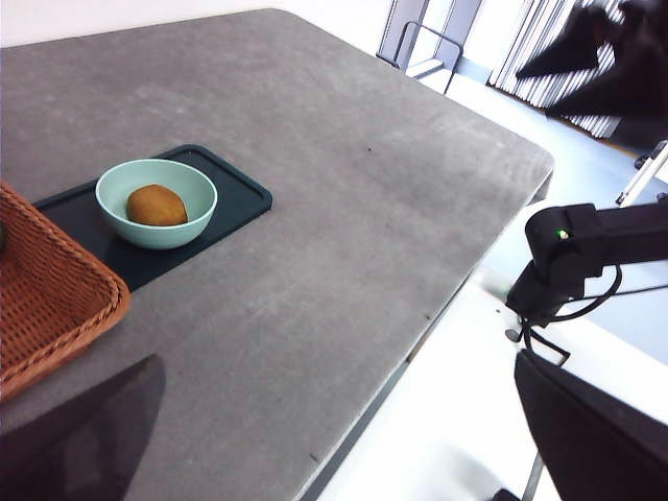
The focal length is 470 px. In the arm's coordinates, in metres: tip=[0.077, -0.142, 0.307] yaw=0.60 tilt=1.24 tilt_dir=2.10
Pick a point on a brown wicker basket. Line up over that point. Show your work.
Brown wicker basket: pixel (42, 293)
Going straight down, the gripper lands: below the image
Offset right in the image ≈ -0.228 m
Offset up in the image ≈ 0.236 m
Image right, in the arm's axes = (cos(yaw), sin(yaw)) = (cos(0.60), sin(0.60)) = (0.825, 0.565)
Image up, in the arm's axes = (-sin(yaw), cos(yaw)) = (-0.565, 0.825)
Move = offset right · image right + offset up · image up = -0.228 · (0.825, 0.565) + 0.236 · (-0.565, 0.825) = (-0.321, 0.066) m
New position = tip + move = (0.077, -0.142) + (-0.321, 0.066) = (-0.244, -0.076) m
Distance to move = √((-0.321)² + 0.066²) = 0.328 m
Already lined up (within 0.02 m)? 0.328 ≥ 0.02, so no
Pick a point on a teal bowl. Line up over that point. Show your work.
Teal bowl: pixel (168, 235)
Going straight down, the gripper lands: below the image
Offset right in the image ≈ -0.136 m
Offset up in the image ≈ 0.320 m
Image right, in the arm's axes = (cos(yaw), sin(yaw)) = (cos(0.60), sin(0.60)) = (0.825, 0.565)
Image up, in the arm's axes = (-sin(yaw), cos(yaw)) = (-0.565, 0.825)
Move = offset right · image right + offset up · image up = -0.136 · (0.825, 0.565) + 0.320 · (-0.565, 0.825) = (-0.293, 0.187) m
New position = tip + move = (0.077, -0.142) + (-0.293, 0.187) = (-0.216, 0.045) m
Distance to move = √((-0.293)² + 0.187²) = 0.348 m
Already lined up (within 0.02 m)? 0.348 ≥ 0.02, so no
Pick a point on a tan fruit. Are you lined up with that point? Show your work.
Tan fruit: pixel (158, 205)
Going straight down, the gripper lands: below the image
Offset right in the image ≈ -0.155 m
Offset up in the image ≈ 0.349 m
Image right, in the arm's axes = (cos(yaw), sin(yaw)) = (cos(0.60), sin(0.60)) = (0.825, 0.565)
Image up, in the arm's axes = (-sin(yaw), cos(yaw)) = (-0.565, 0.825)
Move = offset right · image right + offset up · image up = -0.155 · (0.825, 0.565) + 0.349 · (-0.565, 0.825) = (-0.325, 0.200) m
New position = tip + move = (0.077, -0.142) + (-0.325, 0.200) = (-0.248, 0.058) m
Distance to move = √((-0.325)² + 0.200²) = 0.382 m
Lined up (within 0.02 m)? 0.382 ≥ 0.02, so no
